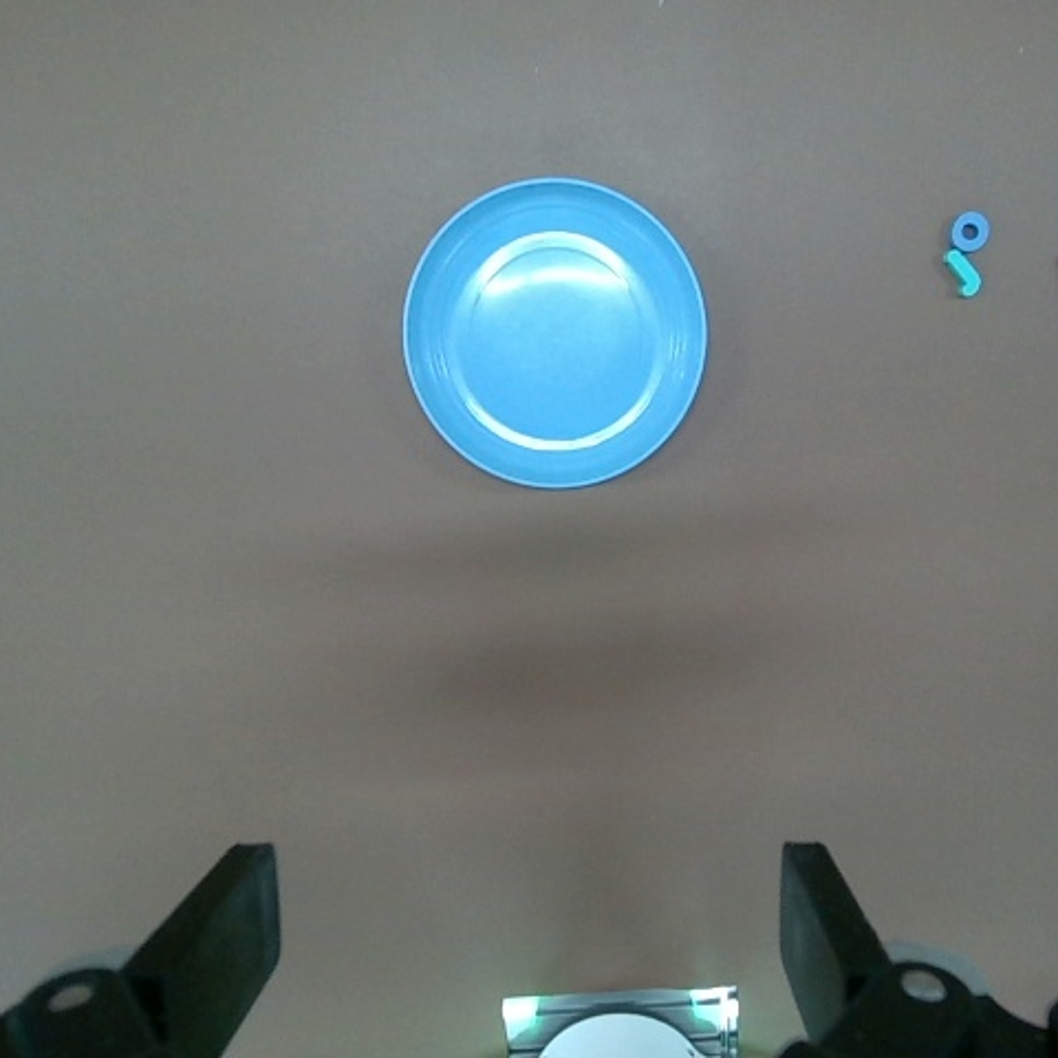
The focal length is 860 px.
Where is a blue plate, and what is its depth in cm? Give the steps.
Location: (552, 309)
Opposite edges: (555, 179), (555, 486)
Apparent size = 486 - 179 = 307 px
Real size: about 19.6 cm
Depth = focal length * real size / apparent size = 860 * 19.6 / 307 = 54.9 cm
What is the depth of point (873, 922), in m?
0.69
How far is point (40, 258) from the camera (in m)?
0.56
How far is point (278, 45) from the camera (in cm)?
53.3
